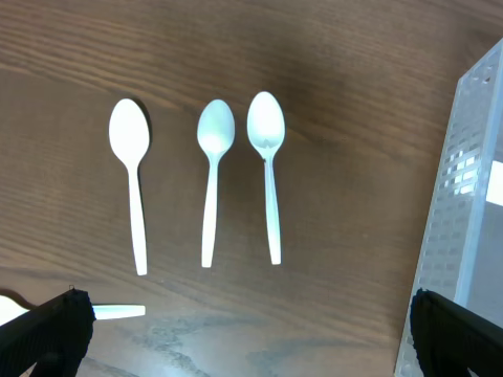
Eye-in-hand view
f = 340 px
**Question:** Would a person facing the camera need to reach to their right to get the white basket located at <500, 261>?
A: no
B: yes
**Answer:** A

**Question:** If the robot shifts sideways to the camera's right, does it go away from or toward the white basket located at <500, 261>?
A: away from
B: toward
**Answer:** B

